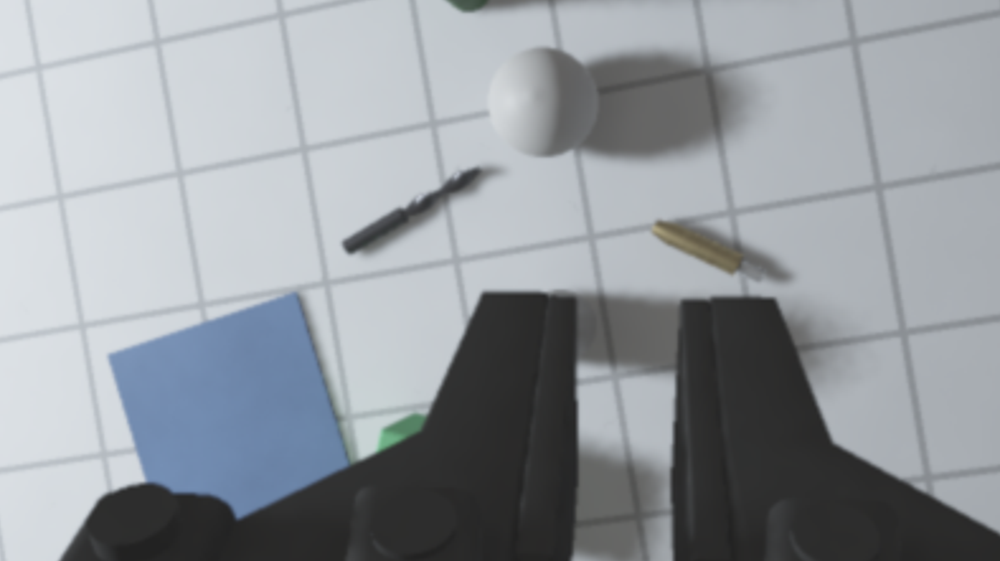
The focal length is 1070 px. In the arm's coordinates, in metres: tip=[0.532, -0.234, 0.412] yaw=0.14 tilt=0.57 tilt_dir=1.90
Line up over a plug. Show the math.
Plug: at (704, 250)
Going straight down, the gripper lands at: (732, 271)
Offset right in the image ≈ -0.012 m
Offset up in the image ≈ 0.009 m
Image right, in the arm's axes = (cos(yaw), sin(yaw)) = (cos(0.14), sin(0.14)) = (0.990, 0.140)
Image up, in the arm's axes = (-sin(yaw), cos(yaw)) = (-0.140, 0.990)
Move = offset right · image right + offset up · image up = -0.012 · (0.990, 0.140) + 0.009 · (-0.140, 0.990) = (-0.013, 0.007) m
Target = tip + move = (0.532, -0.234) + (-0.013, 0.007) = (0.519, -0.227) m
Length of the move = √((-0.013)² + 0.007²) = 0.015 m
Lined up already (within 0.02 m)? 0.015 < 0.02, so yes
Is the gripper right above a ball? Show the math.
Ball: at (544, 102)
Going straight down, the gripper lands at: (732, 271)
Offset right in the image ≈ -0.070 m
Offset up in the image ≈ 0.062 m
Image right, in the arm's axes = (cos(yaw), sin(yaw)) = (cos(0.14), sin(0.14)) = (0.990, 0.140)
Image up, in the arm's axes = (-sin(yaw), cos(yaw)) = (-0.140, 0.990)
Move = offset right · image right + offset up · image up = -0.070 · (0.990, 0.140) + 0.062 · (-0.140, 0.990) = (-0.078, 0.052) m
Target = tip + move = (0.532, -0.234) + (-0.078, 0.052) = (0.454, -0.182) m
Length of the move = √((-0.078)² + 0.052²) = 0.094 m
Lined up (within 0.02 m)? 0.094 ≥ 0.02, so no
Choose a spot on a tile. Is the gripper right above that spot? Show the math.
Tile: at (232, 407)
Going straight down, the gripper lands at: (732, 271)
Offset right in the image ≈ -0.213 m
Offset up in the image ≈ -0.064 m
Image right, in the arm's axes = (cos(yaw), sin(yaw)) = (cos(0.14), sin(0.14)) = (0.990, 0.140)
Image up, in the arm's axes = (-sin(yaw), cos(yaw)) = (-0.140, 0.990)
Move = offset right · image right + offset up · image up = -0.213 · (0.990, 0.140) + (-0.064) · (-0.140, 0.990) = (-0.202, -0.093) m
Target = tip + move = (0.532, -0.234) + (-0.202, -0.093) = (0.330, -0.327) m
Length of the move = √((-0.202)² + (-0.093)²) = 0.222 m
Lined up (within 0.02 m)? 0.222 ≥ 0.02, so no
